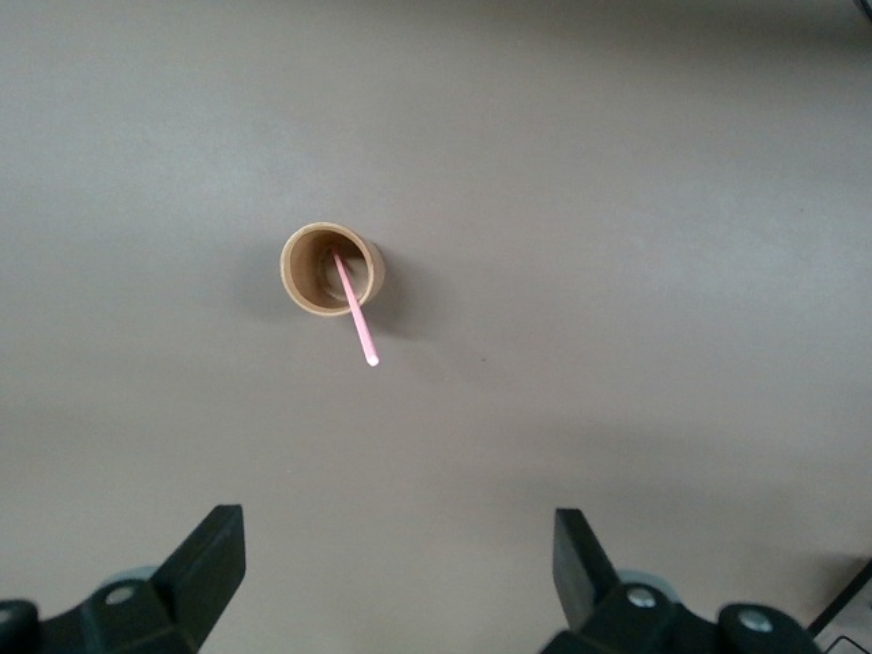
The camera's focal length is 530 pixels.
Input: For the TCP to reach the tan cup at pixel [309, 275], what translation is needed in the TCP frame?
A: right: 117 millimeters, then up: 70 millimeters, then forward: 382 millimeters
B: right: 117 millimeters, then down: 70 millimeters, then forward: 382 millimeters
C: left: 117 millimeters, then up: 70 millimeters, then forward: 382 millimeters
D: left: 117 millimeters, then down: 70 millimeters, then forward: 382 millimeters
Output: C
